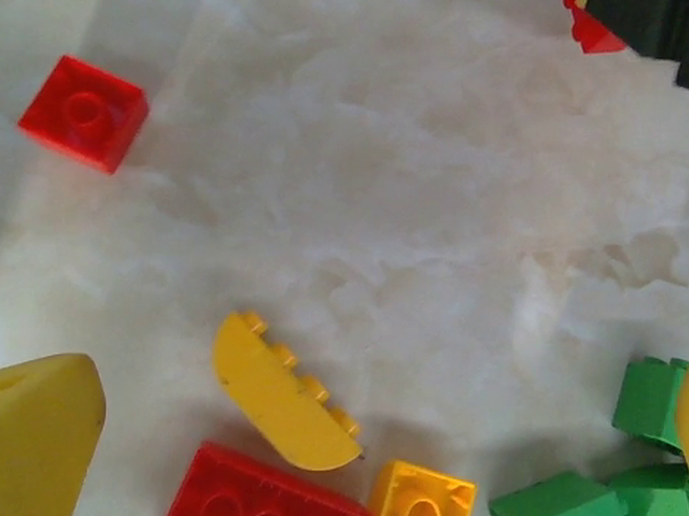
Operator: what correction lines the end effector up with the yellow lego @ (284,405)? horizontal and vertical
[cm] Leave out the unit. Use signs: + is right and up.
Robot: [-3.4, -7.8]
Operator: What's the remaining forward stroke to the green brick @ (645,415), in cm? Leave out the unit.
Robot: 9.8
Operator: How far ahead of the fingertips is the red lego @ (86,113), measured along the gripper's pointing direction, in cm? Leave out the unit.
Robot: 12.7
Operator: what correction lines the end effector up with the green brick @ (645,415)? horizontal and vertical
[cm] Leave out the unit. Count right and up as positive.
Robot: [10.4, -11.6]
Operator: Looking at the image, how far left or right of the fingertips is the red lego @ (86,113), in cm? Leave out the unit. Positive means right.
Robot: -10.9
